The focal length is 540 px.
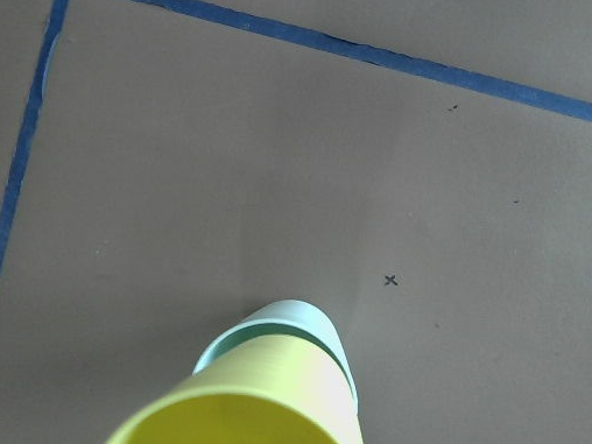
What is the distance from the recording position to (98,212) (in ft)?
1.088

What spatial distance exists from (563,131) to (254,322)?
0.204 meters

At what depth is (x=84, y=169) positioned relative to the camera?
0.330m

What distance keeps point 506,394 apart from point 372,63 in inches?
8.21

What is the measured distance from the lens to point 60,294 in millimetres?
339

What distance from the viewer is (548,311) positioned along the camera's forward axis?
0.310m

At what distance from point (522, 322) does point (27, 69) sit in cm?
33.2

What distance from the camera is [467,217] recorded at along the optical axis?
1.015 feet

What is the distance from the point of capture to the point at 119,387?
1.114 feet

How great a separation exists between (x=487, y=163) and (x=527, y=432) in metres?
0.160

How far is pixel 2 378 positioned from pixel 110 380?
70 mm

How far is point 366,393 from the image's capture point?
0.325 metres

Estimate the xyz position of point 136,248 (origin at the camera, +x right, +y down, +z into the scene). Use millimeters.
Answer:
(-96, 16, 331)

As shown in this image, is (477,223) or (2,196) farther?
(2,196)

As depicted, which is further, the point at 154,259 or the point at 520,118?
the point at 154,259

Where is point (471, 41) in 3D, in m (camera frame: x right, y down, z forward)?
(0.100, -0.103, 0.301)

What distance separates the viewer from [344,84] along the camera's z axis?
1.016 feet

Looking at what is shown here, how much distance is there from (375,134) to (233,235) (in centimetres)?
10.3

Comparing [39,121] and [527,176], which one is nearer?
[527,176]

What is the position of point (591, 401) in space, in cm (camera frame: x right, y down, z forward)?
(17.2, 10.4, 31.2)

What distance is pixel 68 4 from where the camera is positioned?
0.322 metres
